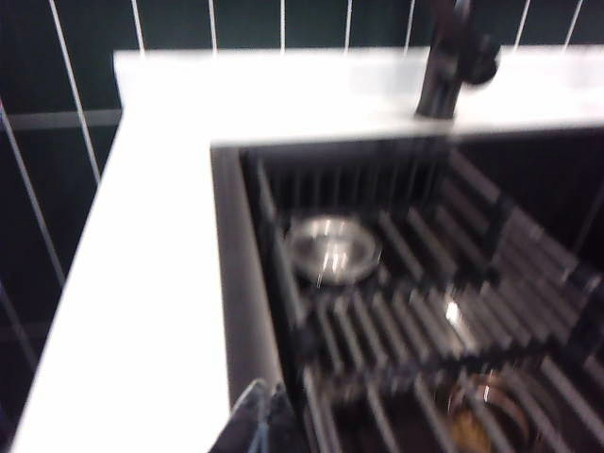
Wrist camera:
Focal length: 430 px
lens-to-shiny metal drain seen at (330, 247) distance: 15 inches
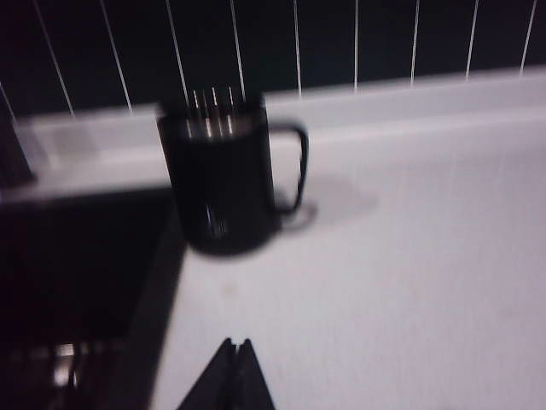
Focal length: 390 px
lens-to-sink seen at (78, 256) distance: 13 inches
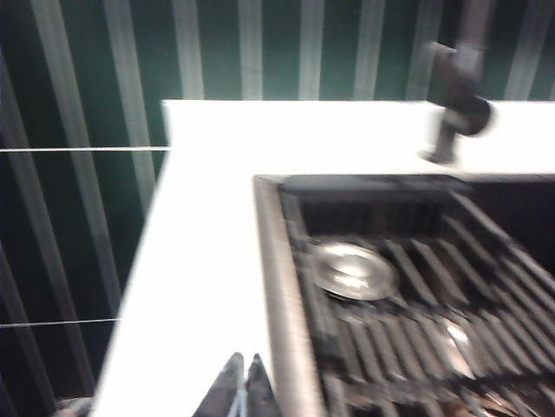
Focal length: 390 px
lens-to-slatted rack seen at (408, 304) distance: 15 inches
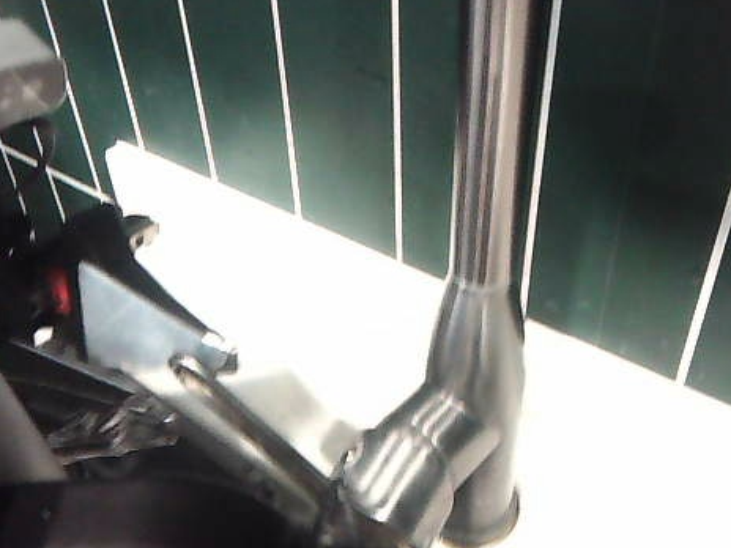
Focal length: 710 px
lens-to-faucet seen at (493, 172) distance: 9 inches
